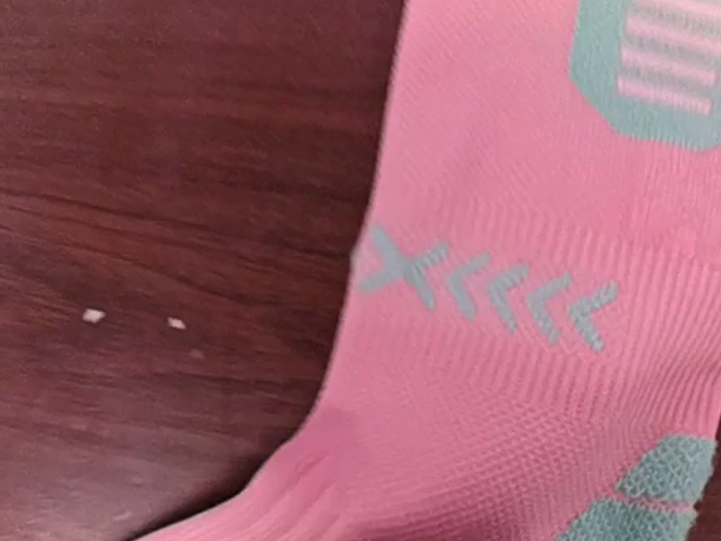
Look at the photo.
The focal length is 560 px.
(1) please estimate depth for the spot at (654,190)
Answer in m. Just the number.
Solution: 0.112
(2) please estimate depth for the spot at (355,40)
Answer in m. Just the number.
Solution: 0.128
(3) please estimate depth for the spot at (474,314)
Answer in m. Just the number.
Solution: 0.113
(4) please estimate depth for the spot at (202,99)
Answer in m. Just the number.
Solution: 0.130
